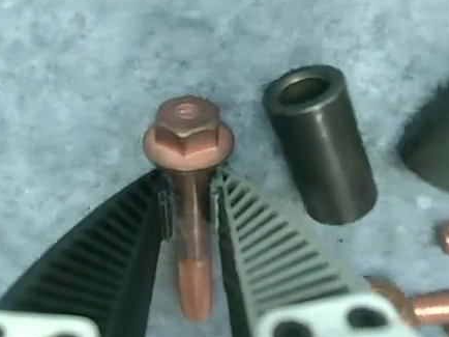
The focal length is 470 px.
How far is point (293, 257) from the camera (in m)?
0.090
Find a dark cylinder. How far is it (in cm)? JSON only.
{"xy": [307, 107], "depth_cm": 9.0}
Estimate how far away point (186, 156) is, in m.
0.101
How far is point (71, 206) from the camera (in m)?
0.127
